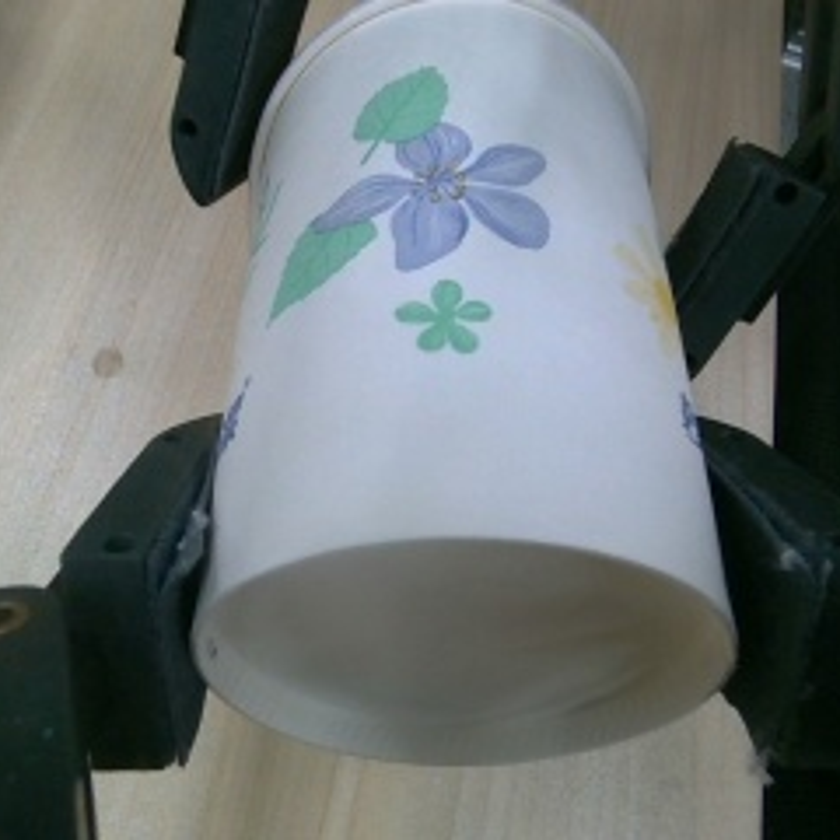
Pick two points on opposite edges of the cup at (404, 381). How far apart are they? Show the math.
Real size ≈ 4.3 cm
Edge pixels: (236, 381), (684, 381)
Size in the image = 684 - 236 = 448 px
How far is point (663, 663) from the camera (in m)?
0.07
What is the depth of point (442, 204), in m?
0.07
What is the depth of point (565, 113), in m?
0.08
